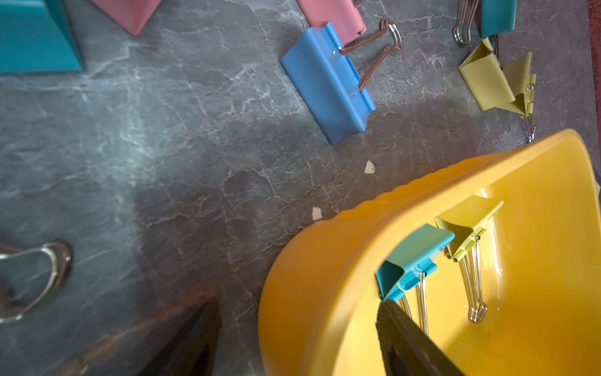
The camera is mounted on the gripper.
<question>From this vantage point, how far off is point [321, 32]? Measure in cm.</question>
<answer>around 10.6 cm</answer>
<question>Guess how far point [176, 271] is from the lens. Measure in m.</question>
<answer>around 0.093 m</answer>
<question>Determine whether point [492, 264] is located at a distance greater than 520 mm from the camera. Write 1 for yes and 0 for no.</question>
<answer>0</answer>
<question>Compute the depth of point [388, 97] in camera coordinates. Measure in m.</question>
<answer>around 0.158 m</answer>
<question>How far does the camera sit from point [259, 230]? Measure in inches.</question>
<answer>around 4.4 in</answer>
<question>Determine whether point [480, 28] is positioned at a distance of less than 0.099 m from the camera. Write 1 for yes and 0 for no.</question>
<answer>0</answer>
